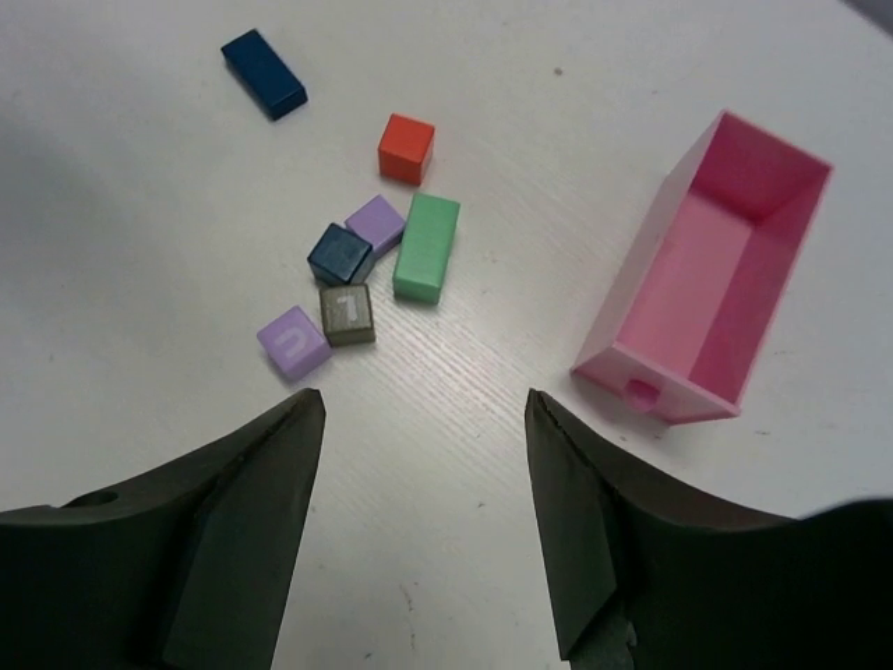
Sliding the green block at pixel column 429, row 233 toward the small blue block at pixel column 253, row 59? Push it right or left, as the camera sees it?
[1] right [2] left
2
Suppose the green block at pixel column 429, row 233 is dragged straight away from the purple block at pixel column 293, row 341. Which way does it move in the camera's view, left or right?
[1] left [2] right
2
